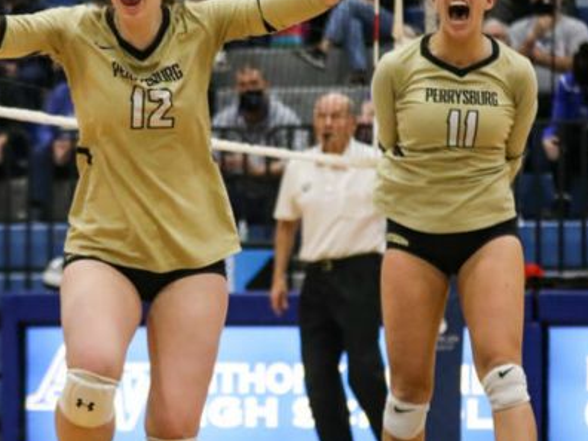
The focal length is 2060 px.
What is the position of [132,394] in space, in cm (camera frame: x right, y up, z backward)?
(-87, -93, -1106)

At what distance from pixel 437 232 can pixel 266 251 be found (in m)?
6.61

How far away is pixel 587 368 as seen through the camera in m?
10.7

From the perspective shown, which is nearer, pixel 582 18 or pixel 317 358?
pixel 317 358

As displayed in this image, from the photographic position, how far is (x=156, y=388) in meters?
5.43

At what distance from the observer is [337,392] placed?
411 inches

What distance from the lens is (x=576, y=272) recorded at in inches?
448

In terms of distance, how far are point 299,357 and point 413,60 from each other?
512cm

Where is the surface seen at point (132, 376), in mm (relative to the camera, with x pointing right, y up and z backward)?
(-866, -838, -11072)

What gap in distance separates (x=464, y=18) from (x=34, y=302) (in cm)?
577

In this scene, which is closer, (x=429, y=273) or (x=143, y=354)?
(x=429, y=273)

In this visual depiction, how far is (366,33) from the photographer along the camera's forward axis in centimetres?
1363

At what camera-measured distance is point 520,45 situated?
44.3 ft

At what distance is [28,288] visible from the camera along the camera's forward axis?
1249 centimetres

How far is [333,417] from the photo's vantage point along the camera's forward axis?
1051 centimetres

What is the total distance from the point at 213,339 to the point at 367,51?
8095 millimetres

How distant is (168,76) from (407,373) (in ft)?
4.33

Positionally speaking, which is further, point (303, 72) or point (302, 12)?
point (303, 72)

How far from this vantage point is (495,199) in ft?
20.2

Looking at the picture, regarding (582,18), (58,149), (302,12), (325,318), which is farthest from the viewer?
(582,18)

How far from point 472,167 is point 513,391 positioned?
2.29 feet

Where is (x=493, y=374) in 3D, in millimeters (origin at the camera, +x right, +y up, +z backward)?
(580, -448, -5981)

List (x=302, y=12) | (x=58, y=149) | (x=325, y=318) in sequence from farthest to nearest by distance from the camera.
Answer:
1. (x=58, y=149)
2. (x=325, y=318)
3. (x=302, y=12)
